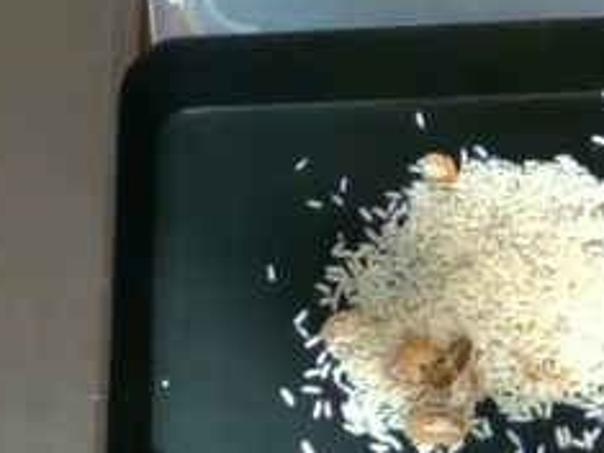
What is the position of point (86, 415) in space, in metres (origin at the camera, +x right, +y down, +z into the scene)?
(-0.080, 0.070, 0.303)

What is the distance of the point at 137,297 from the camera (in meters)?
0.309

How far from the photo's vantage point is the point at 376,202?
338mm

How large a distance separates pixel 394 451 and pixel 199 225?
11.0 cm

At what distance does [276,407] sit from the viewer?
1.011 feet

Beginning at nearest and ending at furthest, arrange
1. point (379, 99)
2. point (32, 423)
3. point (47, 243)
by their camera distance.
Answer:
point (32, 423)
point (47, 243)
point (379, 99)

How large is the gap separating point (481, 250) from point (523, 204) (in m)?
0.028

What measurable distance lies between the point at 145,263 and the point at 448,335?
0.114m

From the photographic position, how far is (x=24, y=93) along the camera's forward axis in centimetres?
34.8

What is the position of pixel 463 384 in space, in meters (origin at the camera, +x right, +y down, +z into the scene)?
(0.055, 0.055, 0.309)

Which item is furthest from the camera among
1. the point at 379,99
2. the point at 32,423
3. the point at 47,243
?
the point at 379,99

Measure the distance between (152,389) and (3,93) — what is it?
0.478 ft

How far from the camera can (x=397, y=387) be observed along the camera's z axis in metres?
0.311

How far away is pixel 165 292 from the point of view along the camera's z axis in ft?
1.051

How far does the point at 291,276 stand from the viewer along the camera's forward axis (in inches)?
12.81

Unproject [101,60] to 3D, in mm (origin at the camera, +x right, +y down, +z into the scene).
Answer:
(-88, -73, 356)

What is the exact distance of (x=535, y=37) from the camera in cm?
32.9

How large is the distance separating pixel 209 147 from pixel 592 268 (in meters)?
0.151

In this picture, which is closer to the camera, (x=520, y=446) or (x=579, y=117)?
(x=520, y=446)

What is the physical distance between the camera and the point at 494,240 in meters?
0.327

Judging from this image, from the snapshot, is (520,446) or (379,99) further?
(379,99)

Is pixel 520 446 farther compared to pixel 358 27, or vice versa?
pixel 358 27

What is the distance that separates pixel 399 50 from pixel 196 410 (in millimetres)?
156
